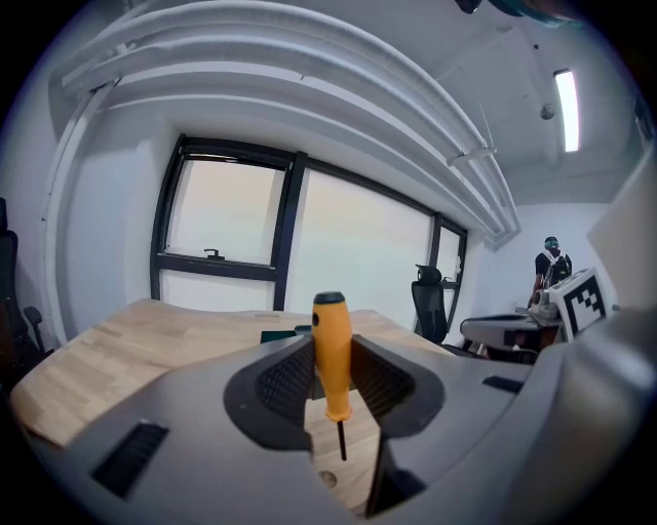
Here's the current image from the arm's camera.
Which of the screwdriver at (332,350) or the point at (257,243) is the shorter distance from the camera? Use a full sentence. The nearer to the camera, of the screwdriver at (332,350) and the point at (257,243), is the screwdriver at (332,350).
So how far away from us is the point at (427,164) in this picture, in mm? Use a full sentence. The point at (427,164) lies at roughly 1059 mm from the camera.
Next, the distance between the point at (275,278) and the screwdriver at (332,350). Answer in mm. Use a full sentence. The real-world distance between the point at (275,278) and the screwdriver at (332,350) is approximately 942 mm.
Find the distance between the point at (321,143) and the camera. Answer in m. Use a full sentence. Measured from the camera, the point at (321,143) is 0.820 m away.
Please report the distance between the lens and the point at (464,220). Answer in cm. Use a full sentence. From where the picture was taken, the point at (464,220) is about 162.6 cm away.
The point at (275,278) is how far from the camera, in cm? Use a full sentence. The depth of the point at (275,278) is 97.5 cm.
